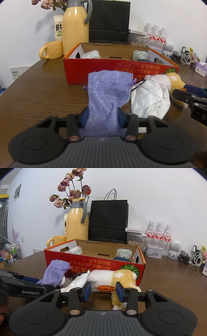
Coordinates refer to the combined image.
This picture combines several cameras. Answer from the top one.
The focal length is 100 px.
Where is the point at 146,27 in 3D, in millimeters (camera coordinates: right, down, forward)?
(308, -417, 544)

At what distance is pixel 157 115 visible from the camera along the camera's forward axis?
5.17 inches

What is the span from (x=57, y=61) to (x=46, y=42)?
1.370 feet

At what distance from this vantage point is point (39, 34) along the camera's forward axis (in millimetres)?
582

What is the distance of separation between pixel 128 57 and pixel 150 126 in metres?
0.410

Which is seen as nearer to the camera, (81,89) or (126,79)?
(126,79)

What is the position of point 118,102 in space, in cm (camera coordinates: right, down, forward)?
(2.7, 2.9, 16.9)

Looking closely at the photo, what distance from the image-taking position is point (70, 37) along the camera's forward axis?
15.31 inches

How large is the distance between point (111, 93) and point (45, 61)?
1.261 feet

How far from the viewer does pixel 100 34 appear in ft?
1.680

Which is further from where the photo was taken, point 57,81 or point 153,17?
point 153,17

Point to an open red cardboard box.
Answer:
(116,68)

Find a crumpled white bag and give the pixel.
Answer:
(150, 99)

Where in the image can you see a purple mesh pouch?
(108, 93)

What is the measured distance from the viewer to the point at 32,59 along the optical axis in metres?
0.702

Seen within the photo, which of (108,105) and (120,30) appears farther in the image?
(120,30)

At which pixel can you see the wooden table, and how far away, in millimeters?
[39, 93], 208 millimeters

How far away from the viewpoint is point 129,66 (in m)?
0.215

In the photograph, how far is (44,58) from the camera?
0.381 meters

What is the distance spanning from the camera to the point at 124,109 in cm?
18.1

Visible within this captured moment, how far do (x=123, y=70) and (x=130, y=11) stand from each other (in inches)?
22.56
